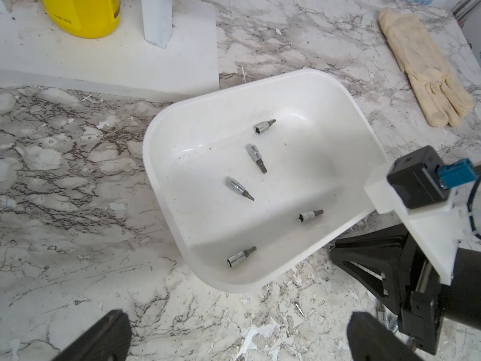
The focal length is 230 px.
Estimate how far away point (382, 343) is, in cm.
7.5
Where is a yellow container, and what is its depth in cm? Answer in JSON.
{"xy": [80, 0], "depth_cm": 21.7}
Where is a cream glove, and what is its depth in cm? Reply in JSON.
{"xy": [446, 102], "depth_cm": 42.0}
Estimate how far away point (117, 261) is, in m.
0.22
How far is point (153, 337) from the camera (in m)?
0.21
